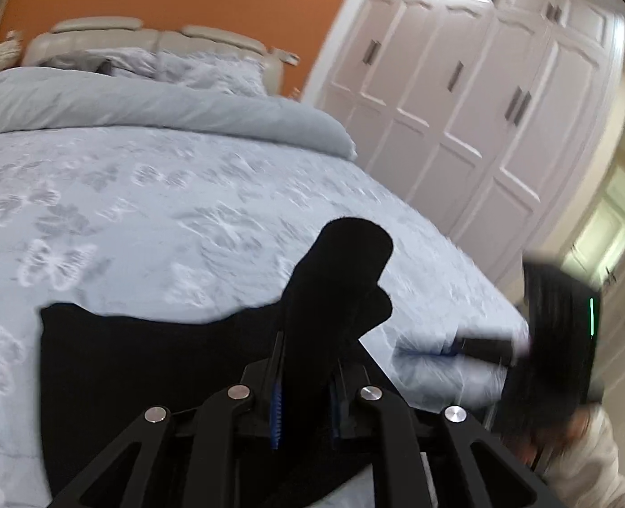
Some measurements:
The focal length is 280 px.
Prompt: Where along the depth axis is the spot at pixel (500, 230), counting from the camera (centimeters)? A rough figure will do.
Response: The spot at pixel (500, 230) sits about 122 centimeters away.

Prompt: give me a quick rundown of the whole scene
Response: It's a bedroom with a large bed covered in pale patterned bedding, with tall panelled closet doors off to the right. A gripper in the foreground is pinching up a piece of dark fabric lying on the bed. A second dark gripper-like device, blurred, is at the right edge with part of a person's hand and sleeve near it.

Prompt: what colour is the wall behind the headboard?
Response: Orange

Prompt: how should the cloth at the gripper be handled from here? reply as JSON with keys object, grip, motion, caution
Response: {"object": "black cloth", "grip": "keep a light but firm pinch on the raised fold", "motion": "lift slowly, then lay it flat or fold it over", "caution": "don't catch the bedding underneath or bump the other device on the right"}

